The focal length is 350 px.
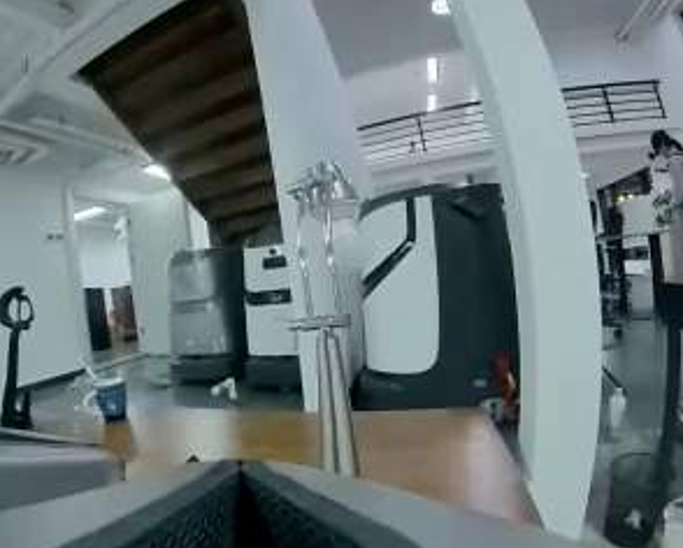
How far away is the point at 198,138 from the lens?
2378mm

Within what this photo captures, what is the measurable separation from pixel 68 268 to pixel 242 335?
198.2 cm

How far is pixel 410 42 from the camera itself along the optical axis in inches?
209.46

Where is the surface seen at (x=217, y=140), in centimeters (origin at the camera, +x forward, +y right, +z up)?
(247.6, -90.8, 103.9)

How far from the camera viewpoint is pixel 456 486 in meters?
0.414

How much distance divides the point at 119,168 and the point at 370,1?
12.945 ft

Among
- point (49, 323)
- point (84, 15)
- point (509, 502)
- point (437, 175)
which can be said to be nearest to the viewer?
point (509, 502)

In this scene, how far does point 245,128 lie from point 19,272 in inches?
90.62

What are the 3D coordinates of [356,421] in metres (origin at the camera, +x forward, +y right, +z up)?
(0.635, 0.036, -0.272)

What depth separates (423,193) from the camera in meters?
1.499

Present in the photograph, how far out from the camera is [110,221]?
143.81 inches

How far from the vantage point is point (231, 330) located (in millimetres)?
2351

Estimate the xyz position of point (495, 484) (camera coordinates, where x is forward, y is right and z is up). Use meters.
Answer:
(0.410, 0.207, -0.259)

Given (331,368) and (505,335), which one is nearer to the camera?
(331,368)

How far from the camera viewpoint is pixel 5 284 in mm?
2050

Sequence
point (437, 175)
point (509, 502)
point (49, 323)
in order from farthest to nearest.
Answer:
point (437, 175)
point (49, 323)
point (509, 502)

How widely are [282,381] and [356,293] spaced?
71.1 cm

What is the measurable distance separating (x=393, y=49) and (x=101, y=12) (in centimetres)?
517.6

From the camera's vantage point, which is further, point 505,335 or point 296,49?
point 296,49

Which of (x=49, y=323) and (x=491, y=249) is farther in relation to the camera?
(x=49, y=323)

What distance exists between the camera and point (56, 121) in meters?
2.038

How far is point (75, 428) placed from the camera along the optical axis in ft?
1.974

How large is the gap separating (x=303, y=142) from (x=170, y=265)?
4.767ft
